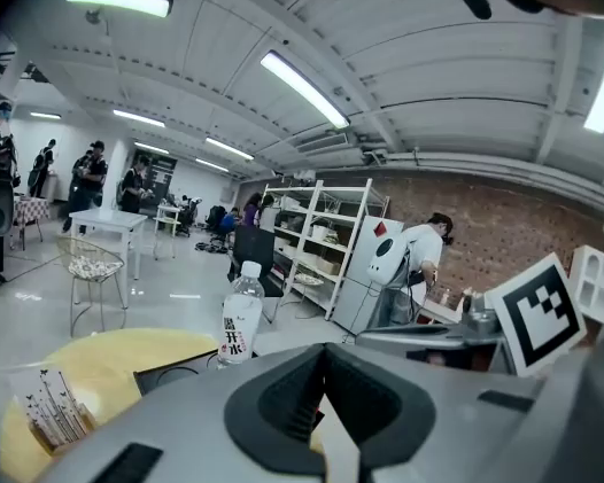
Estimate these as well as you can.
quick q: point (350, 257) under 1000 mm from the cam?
no
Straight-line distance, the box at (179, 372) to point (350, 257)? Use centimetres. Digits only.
215.8
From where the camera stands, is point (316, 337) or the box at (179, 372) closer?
box at (179, 372)
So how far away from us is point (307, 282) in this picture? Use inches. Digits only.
87.9
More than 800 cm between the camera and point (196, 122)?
no
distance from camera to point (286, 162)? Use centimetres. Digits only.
482.2
